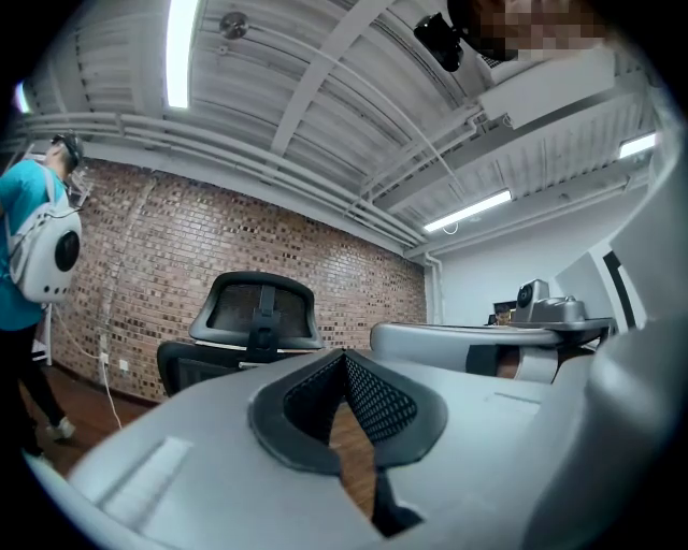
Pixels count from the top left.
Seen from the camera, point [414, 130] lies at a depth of 134.1 centimetres.
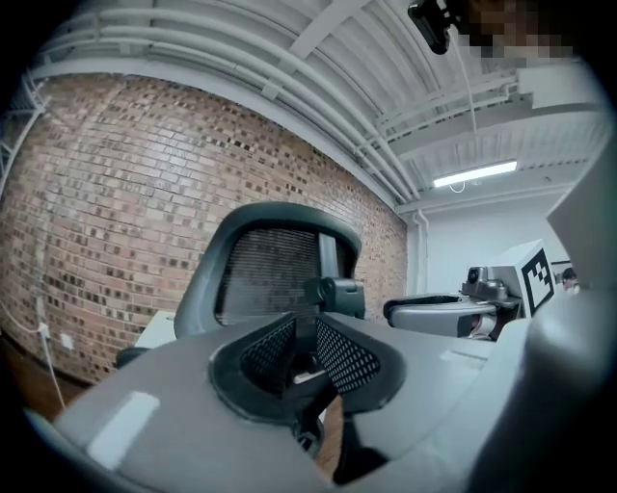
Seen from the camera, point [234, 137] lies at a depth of 87.4 centimetres.
